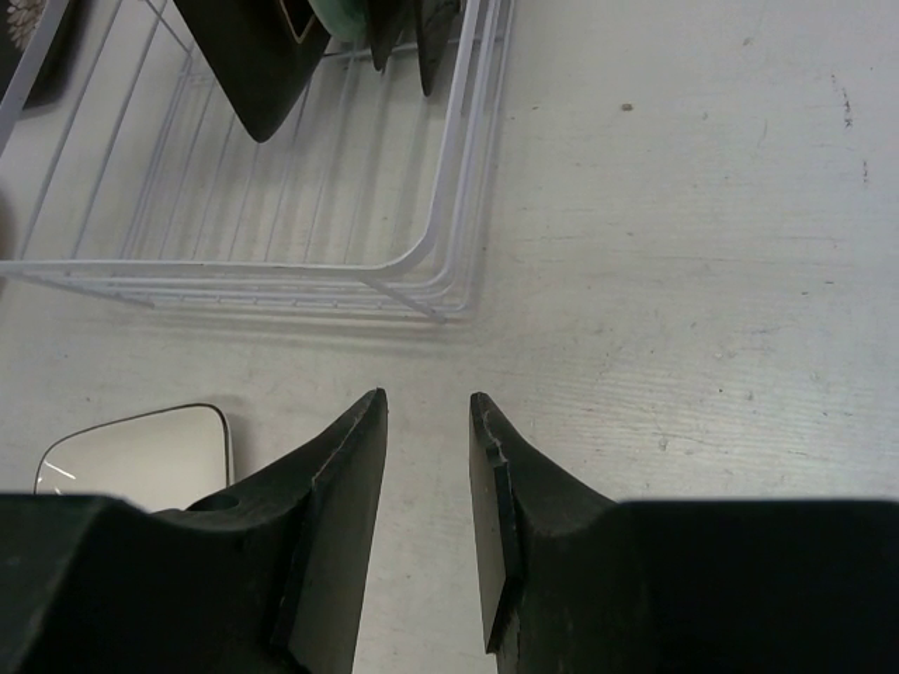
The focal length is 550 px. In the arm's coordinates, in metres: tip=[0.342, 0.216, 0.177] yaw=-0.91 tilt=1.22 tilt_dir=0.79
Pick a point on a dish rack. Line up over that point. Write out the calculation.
Dish rack: at (347, 216)
Spot straight below the gripper: (538, 462)
Gap right in the picture ≈ -0.120 m
Gap up in the picture ≈ 0.165 m
Picture right, in the arm's axes = (cos(yaw), sin(yaw)) = (cos(-0.91), sin(-0.91)) = (0.614, -0.790)
Picture up, in the arm's axes = (-sin(yaw), cos(yaw)) = (0.790, 0.614)
Move = gap right * picture right + gap up * picture up = -0.120 * (0.614, -0.790) + 0.165 * (0.790, 0.614) = (0.057, 0.196) m
New position = tip + move = (0.342, 0.216) + (0.057, 0.196) = (0.399, 0.412) m
Length of the move = sqrt(0.057^2 + 0.196^2) = 0.204 m
Lined up to begin with (within 0.02 m)? 0.204 >= 0.02, so no
